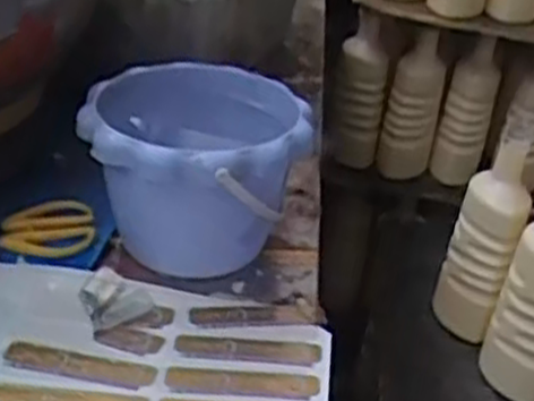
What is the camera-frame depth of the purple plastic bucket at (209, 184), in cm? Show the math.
Opposite edges: (76, 134), (313, 134)
True size across the line of sight ≈ 16.9 cm
Apparent size = 313 - 76 = 237 px
Focal length ≈ 900 px
Depth = focal length × true size / apparent size = 900 × 16.9 / 237 = 64.2 cm
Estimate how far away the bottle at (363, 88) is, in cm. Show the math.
Opposite edges: (371, 10), (349, 167)
True size across the line of sight ≈ 24.1 cm
Apparent size = √((371 - 349)² + (167 - 10)²) = 159 px
Depth = focal length × true size / apparent size = 900 × 24.1 / 159 = 136.4 cm
